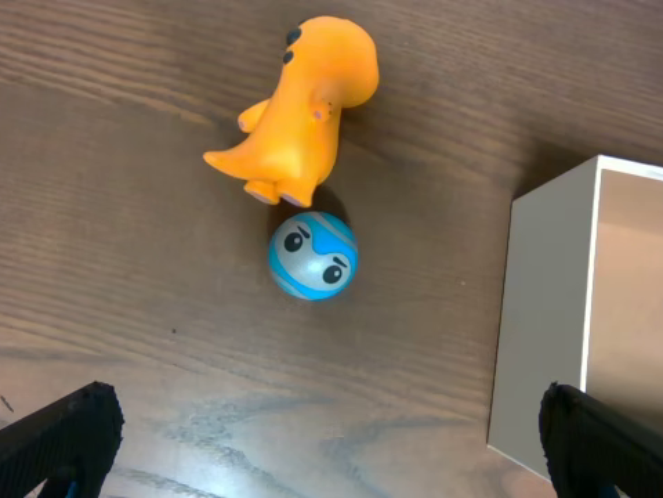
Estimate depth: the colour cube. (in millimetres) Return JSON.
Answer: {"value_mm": null}
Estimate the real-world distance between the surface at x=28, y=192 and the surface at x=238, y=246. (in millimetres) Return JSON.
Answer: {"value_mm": 155}
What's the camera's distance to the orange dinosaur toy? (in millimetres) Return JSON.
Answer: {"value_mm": 283}
